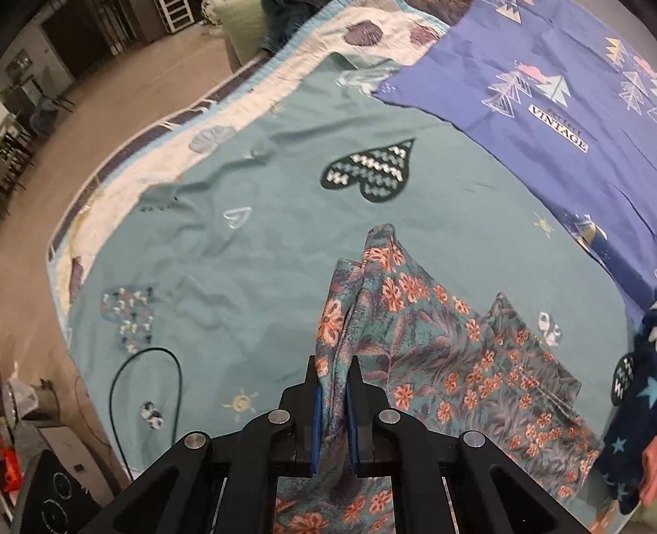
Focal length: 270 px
the spot at <465, 107> camera depth ... 0.490 m
the spot at <168, 400> distance from lens ... 0.344 m
farther of the spot at <463, 511> and the spot at <437, 198> ... the spot at <437, 198>
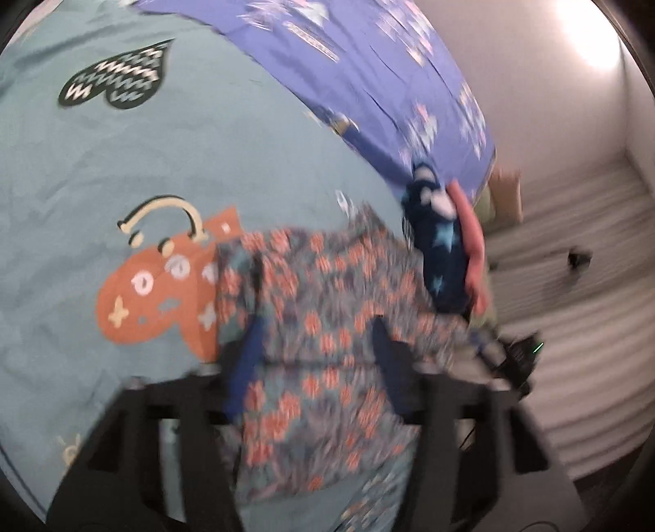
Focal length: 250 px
the spot at <442, 397> camera depth ... 0.068 m
the spot at <136, 159> distance from lens ... 0.191 m
farther of the spot at <260, 200> and the spot at <301, 455> ... the spot at <260, 200>
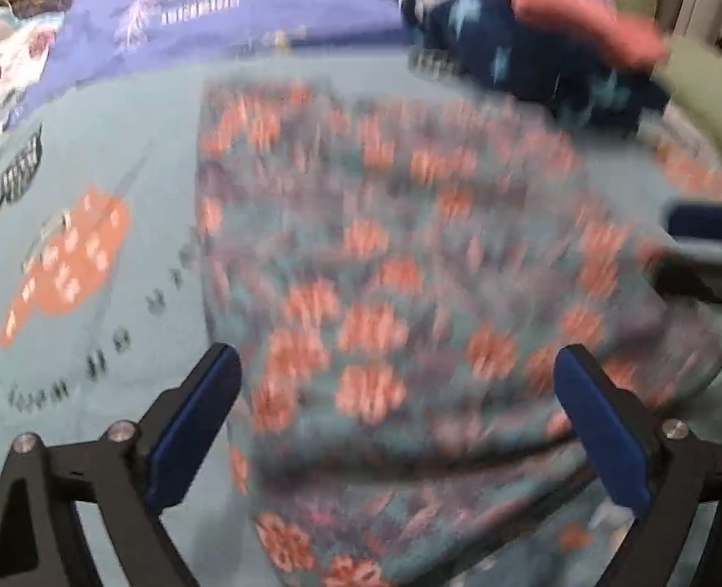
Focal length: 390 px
the spot at <260, 69> camera depth ... 0.383 m
the spot at <239, 187> distance from lens ... 0.198 m
farther of the spot at <330, 518> and the spot at <195, 201> ... the spot at <195, 201>
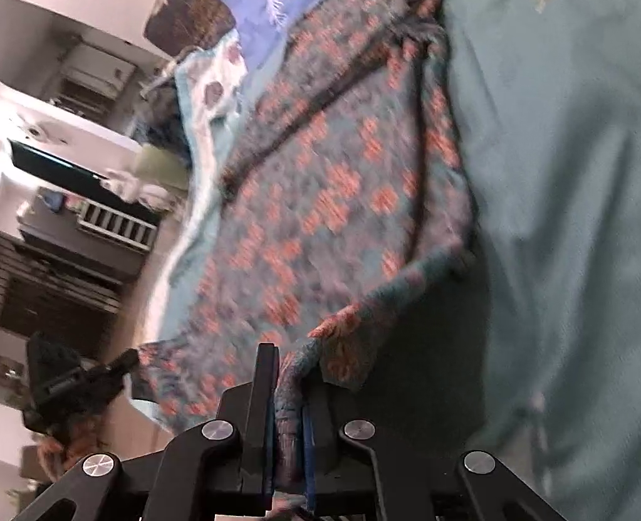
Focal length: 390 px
the spot at <2, 93> camera depth ... 2.235 m
the spot at <200, 14> distance from lens ... 1.353 m
farther of the spot at <227, 286> and the spot at <149, 224> ... the spot at <149, 224>
